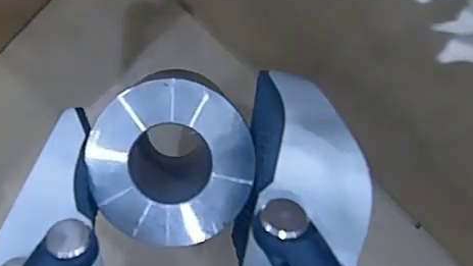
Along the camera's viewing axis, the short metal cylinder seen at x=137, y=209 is 10.8 cm out.
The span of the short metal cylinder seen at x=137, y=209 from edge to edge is 3.7 cm.
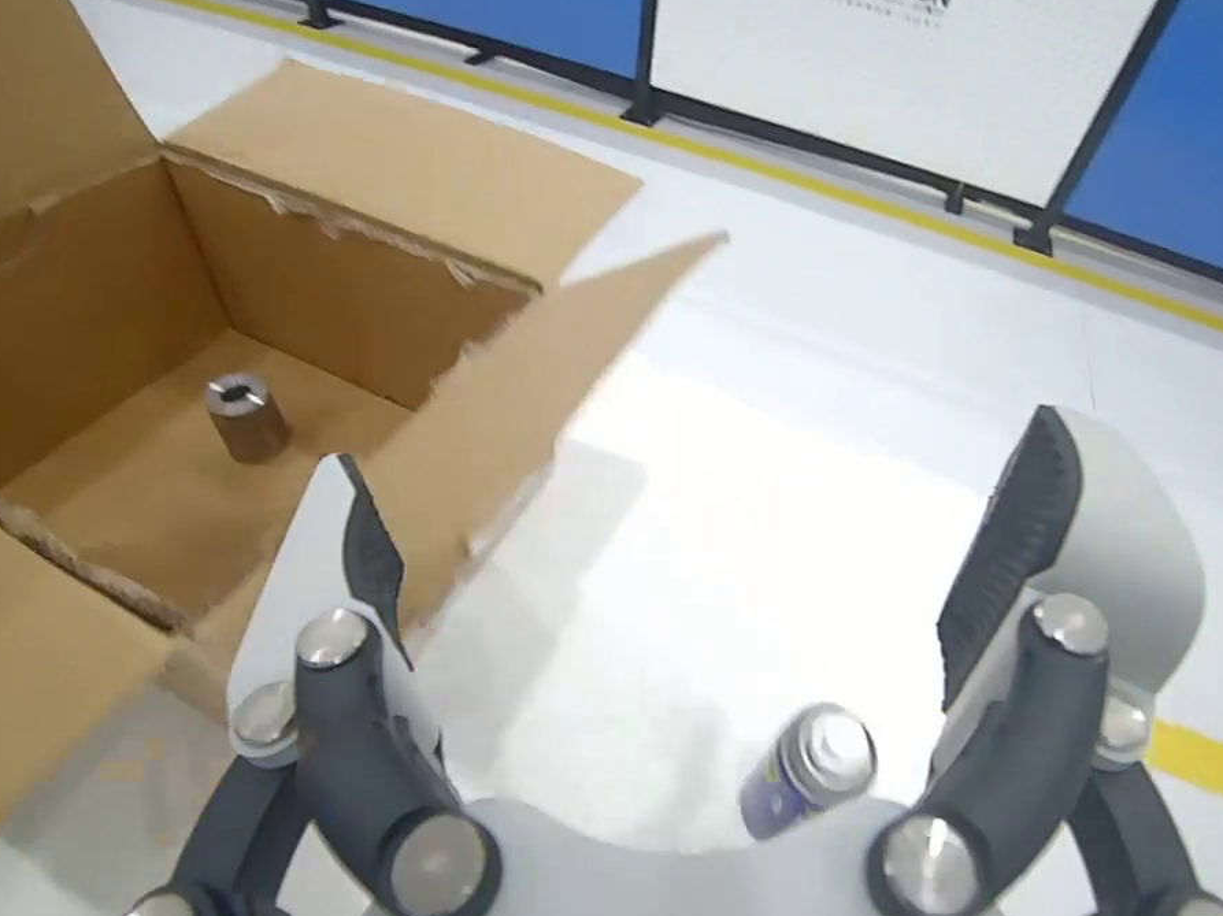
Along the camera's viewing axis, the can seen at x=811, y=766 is 27.5 cm out.
